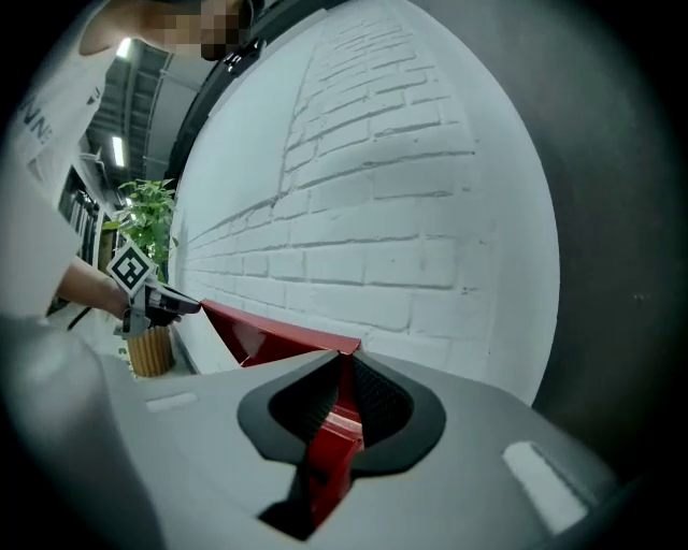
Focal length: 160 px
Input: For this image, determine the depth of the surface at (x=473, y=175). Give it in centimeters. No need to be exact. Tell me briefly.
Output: Estimated at 16 cm.
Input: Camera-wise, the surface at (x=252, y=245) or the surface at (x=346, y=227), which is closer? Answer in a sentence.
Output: The surface at (x=346, y=227) sits closer.
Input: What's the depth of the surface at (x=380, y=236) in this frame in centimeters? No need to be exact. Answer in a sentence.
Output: The depth is 23 cm.
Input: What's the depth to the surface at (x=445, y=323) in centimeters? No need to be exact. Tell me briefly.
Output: About 18 cm from the camera.
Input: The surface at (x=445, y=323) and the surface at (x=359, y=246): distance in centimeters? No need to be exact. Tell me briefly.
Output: Just about 16 cm.
